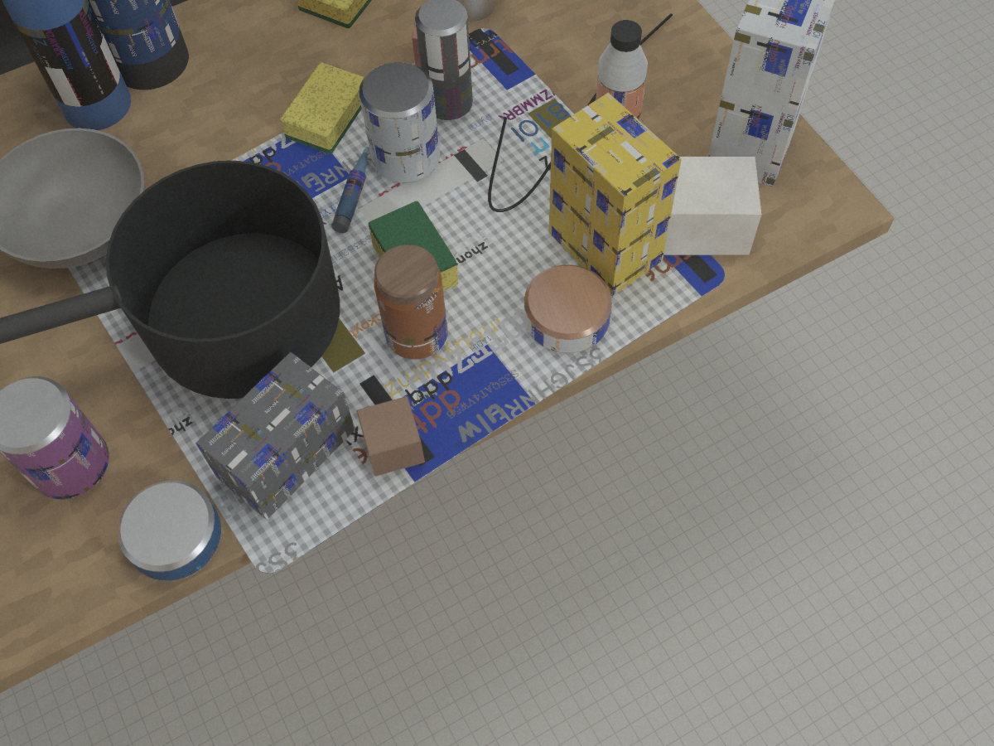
### Does the can seen at (400, 121) fall at a range of less than 82 cm from the camera? True or false?
false

### How far from the box seen at (769, 80) is the bowl seen at (65, 196)? Roughly is fine.
73 cm

### I need to know: is the box seen at (769, 80) nearer the camera than the spot at (838, 456) is? True or false?
true

### what is distance of the bowl seen at (65, 196) to the camera
Roughly is fine.
120 cm

### i need the depth for the spot at (727, 433)
Roughly is fine.
172 cm

### What's nearer the camera in this picture, the spot at (375, 125) or the spot at (173, 615)?
the spot at (375, 125)

### Could you estimate how far the spot at (286, 181) is from the camera? Roughly is fine.
107 cm

### Distance between the spot at (727, 433) and the can seen at (400, 121) please
Roughly is fine.
83 cm

